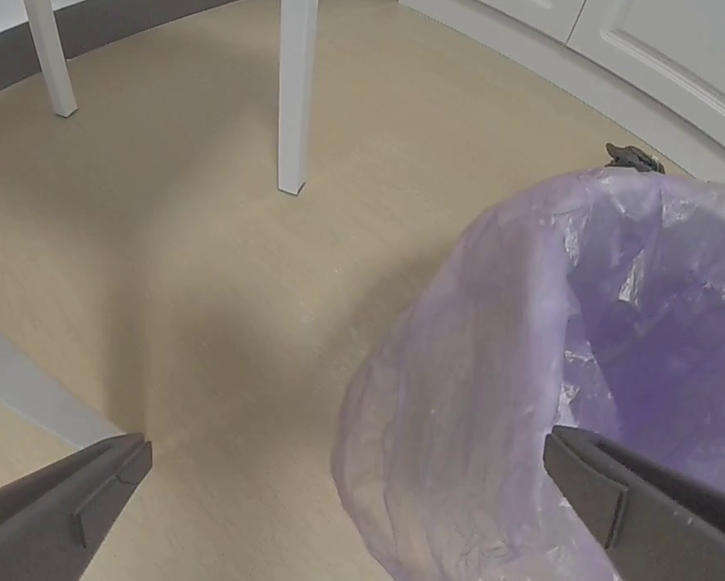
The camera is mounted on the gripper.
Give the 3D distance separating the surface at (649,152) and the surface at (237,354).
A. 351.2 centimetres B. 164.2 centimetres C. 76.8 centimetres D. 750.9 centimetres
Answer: C
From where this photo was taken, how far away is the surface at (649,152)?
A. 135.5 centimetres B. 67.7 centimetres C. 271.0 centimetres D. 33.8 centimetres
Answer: B
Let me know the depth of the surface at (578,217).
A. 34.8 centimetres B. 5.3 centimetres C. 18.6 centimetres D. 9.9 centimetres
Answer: C
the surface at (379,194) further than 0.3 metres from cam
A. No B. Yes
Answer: B
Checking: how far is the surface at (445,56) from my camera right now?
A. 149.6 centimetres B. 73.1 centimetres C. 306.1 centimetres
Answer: B
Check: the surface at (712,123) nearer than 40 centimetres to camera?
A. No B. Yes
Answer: A
